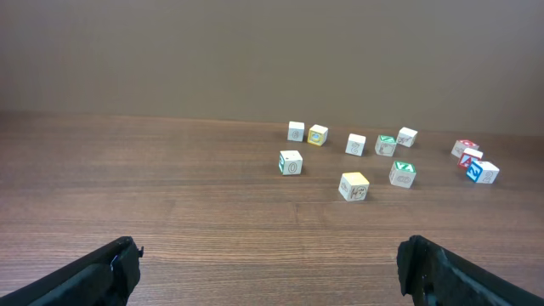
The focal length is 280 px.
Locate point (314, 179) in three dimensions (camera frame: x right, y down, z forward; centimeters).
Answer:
(6.6, 4.1, 44.4)

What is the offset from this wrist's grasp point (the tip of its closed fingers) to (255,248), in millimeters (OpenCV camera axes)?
(-19, 74, 218)

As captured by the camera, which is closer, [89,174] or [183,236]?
[183,236]

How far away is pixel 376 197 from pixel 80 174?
44.0 centimetres

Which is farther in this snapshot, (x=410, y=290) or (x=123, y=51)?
(x=123, y=51)

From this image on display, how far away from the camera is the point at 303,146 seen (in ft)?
1.775

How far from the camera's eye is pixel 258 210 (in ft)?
1.211

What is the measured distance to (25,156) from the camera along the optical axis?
0.429m

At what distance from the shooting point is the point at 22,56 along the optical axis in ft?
1.738

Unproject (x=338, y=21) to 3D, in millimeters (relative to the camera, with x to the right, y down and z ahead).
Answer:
(128, -259, 537)

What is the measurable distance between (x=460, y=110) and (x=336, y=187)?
1.447ft

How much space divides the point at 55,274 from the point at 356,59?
60.5 centimetres

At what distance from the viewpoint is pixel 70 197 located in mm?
358

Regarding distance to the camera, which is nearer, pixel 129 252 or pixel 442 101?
pixel 129 252

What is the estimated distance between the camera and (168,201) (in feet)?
1.213

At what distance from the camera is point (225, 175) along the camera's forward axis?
0.433m

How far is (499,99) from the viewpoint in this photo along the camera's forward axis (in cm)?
64.8

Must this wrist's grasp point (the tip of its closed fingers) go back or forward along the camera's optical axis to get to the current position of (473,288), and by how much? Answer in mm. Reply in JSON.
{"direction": "back", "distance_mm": 31}

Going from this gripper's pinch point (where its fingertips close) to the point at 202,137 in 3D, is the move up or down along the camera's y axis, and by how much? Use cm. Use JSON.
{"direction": "up", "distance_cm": 6.6}

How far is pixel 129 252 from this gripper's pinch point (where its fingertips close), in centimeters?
4.7

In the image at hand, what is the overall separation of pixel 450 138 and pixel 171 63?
25.39 inches

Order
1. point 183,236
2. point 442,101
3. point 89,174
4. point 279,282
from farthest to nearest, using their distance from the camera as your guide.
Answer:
point 442,101, point 89,174, point 183,236, point 279,282

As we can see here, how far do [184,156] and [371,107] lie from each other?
0.424 metres

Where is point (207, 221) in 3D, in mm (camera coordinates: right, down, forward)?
(-81, 84, 343)

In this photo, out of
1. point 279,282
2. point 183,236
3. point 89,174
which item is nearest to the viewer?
point 279,282

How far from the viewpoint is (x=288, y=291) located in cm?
27.2

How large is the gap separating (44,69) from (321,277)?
639 millimetres
